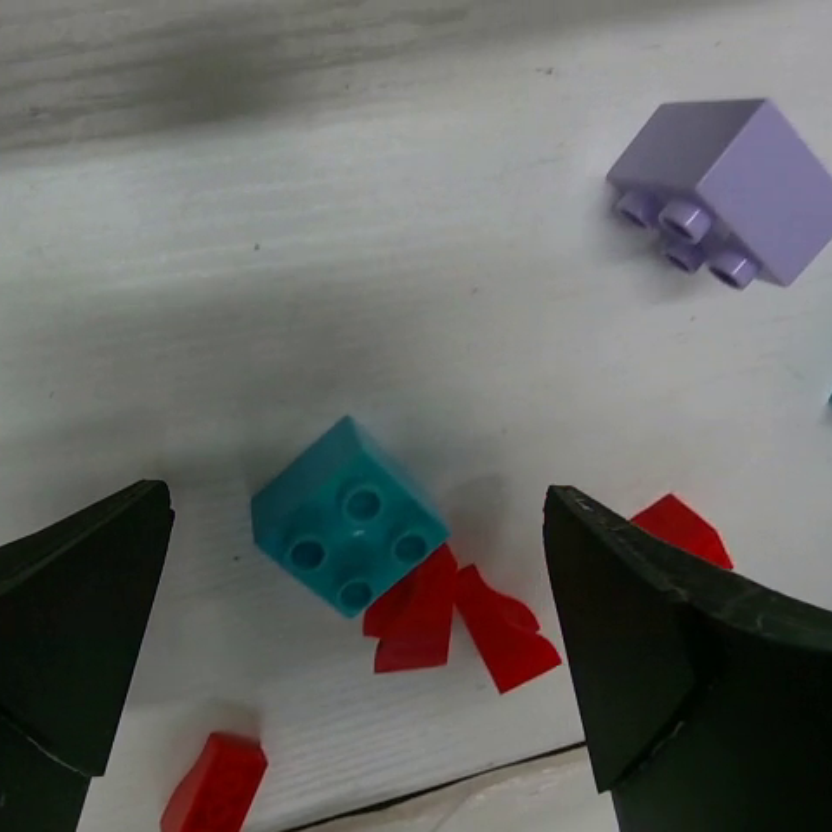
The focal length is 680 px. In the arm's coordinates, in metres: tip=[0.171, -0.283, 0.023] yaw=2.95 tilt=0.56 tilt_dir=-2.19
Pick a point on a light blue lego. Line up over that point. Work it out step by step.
Light blue lego: at (345, 520)
Where the gripper would land: (352, 499)
Error right in the picture ≈ -0.003 m
Error up in the picture ≈ -0.003 m
Picture right, in the arm's axes = (cos(yaw), sin(yaw)) = (cos(2.95), sin(2.95)) = (-0.982, 0.190)
Picture up, in the arm's axes = (-sin(yaw), cos(yaw)) = (-0.190, -0.982)
Move = error right × picture right + error up × picture up = -0.003 × (-0.982, 0.190) + (-0.003) × (-0.190, -0.982) = (0.004, 0.002) m
Target = tip + move = (0.171, -0.283) + (0.004, 0.002) = (0.175, -0.281) m
Length of the move = √(0.004² + 0.002²) = 0.004 m
Lined up to begin with (within 0.02 m)? 0.004 < 0.02, so yes
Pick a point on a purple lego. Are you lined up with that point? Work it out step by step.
Purple lego: at (720, 174)
Where the gripper would land: (352, 499)
Error right in the picture ≈ 0.063 m
Error up in the picture ≈ 0.067 m
Picture right, in the arm's axes = (cos(yaw), sin(yaw)) = (cos(2.95), sin(2.95)) = (-0.982, 0.190)
Picture up, in the arm's axes = (-sin(yaw), cos(yaw)) = (-0.190, -0.982)
Move = error right × picture right + error up × picture up = 0.063 × (-0.982, 0.190) + 0.067 × (-0.190, -0.982) = (-0.075, -0.054) m
Target = tip + move = (0.171, -0.283) + (-0.075, -0.054) = (0.096, -0.337) m
Length of the move = √((-0.075)² + (-0.054)²) = 0.092 m
Lined up (within 0.02 m)? 0.092 ≥ 0.02, so no
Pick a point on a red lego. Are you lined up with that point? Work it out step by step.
Red lego: at (669, 519)
Where the gripper would land: (352, 499)
Error right in the picture ≈ 0.088 m
Error up in the picture ≈ -0.021 m
Picture right, in the arm's axes = (cos(yaw), sin(yaw)) = (cos(2.95), sin(2.95)) = (-0.982, 0.190)
Picture up, in the arm's axes = (-sin(yaw), cos(yaw)) = (-0.190, -0.982)
Move = error right × picture right + error up × picture up = 0.088 × (-0.982, 0.190) + (-0.021) × (-0.190, -0.982) = (-0.082, 0.037) m
Target = tip + move = (0.171, -0.283) + (-0.082, 0.037) = (0.089, -0.246) m
Length of the move = √((-0.082)² + 0.037²) = 0.090 m
Lined up (within 0.02 m)? 0.090 ≥ 0.02, so no
